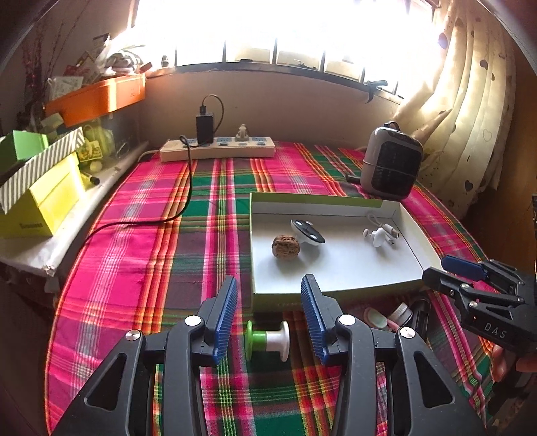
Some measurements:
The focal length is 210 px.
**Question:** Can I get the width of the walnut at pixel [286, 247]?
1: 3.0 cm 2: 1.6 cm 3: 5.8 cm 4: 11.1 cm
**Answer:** 1: 3.0 cm

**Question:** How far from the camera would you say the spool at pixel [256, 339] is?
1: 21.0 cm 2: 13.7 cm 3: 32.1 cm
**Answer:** 2: 13.7 cm

